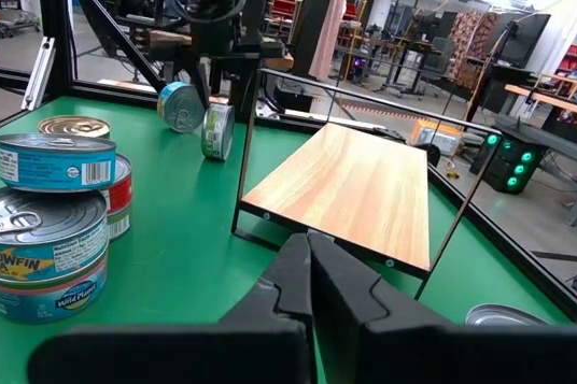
Please say whether the tin at (38, 231) lies to the right of the robot's hand. Return a boolean. -> false
What's the distance to the tin at (38, 231) from the camera position? -> 8.8 in
